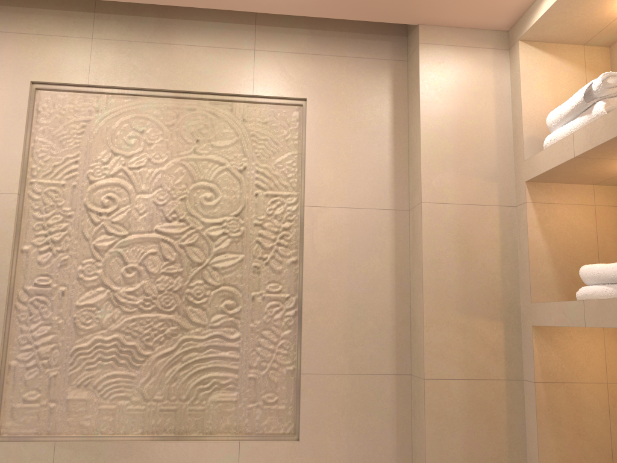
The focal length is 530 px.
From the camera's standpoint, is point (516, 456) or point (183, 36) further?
point (183, 36)

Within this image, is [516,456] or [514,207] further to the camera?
[514,207]

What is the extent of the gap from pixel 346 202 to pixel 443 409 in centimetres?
84

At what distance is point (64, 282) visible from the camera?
1981mm

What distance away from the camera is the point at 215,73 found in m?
2.15

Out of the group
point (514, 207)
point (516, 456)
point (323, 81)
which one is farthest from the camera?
point (323, 81)

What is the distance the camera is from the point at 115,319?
198 centimetres

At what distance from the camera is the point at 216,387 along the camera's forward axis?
1977 mm

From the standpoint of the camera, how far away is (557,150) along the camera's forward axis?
5.80 ft

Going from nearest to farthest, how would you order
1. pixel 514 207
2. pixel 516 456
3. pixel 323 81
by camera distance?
pixel 516 456 < pixel 514 207 < pixel 323 81

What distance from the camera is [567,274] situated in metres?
1.93

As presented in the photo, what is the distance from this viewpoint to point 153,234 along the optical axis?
205 centimetres

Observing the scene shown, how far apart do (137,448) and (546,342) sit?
1492mm

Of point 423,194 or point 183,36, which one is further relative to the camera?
point 183,36

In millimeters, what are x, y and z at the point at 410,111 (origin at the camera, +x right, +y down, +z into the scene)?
(416, -492, 2188)

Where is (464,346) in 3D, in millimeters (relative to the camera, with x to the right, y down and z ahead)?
(561, 416, 1924)

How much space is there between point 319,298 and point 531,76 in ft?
3.84

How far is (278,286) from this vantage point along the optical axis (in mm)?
2062

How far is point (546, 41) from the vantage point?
207 cm

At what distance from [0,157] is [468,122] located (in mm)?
1777

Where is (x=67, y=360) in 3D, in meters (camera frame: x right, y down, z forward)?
(-0.87, 0.47, 1.94)

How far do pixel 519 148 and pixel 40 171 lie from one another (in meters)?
1.82

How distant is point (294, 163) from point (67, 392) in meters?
1.20
